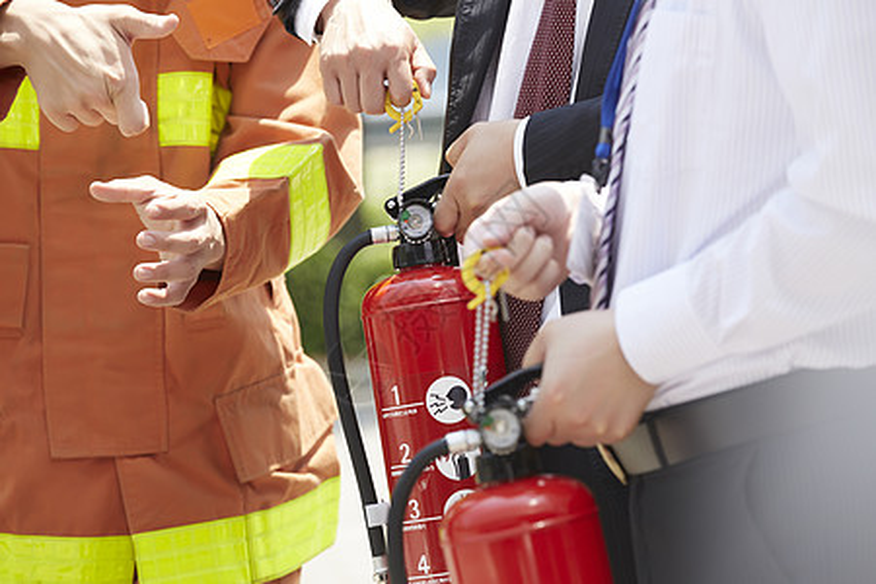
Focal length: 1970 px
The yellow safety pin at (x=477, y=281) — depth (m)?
Approximately 1.50 m

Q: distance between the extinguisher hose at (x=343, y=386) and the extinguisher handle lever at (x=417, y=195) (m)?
Approximately 0.20 m

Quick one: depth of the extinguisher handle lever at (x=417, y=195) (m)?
Approximately 1.84 m

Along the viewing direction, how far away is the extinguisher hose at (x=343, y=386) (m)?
Approximately 1.90 m

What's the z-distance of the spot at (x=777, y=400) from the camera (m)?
Approximately 1.43 m

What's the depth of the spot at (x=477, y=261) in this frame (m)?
Approximately 1.48 m

